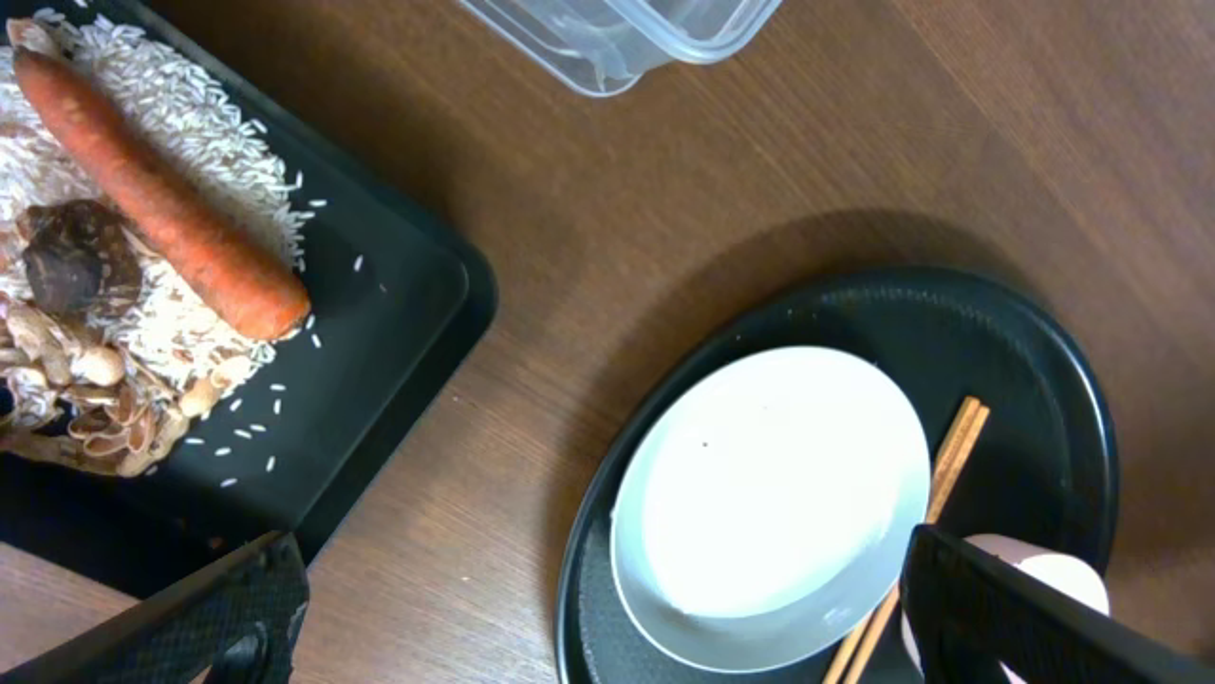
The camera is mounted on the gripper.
Question: how wide would u say the white bowl located at (773, 494) is
Tell me briefly.
Answer: Close to 191 millimetres.

Question: distance camera the carrot located at (247, 285)
Tell me briefly.
Answer: It's 227 millimetres away.

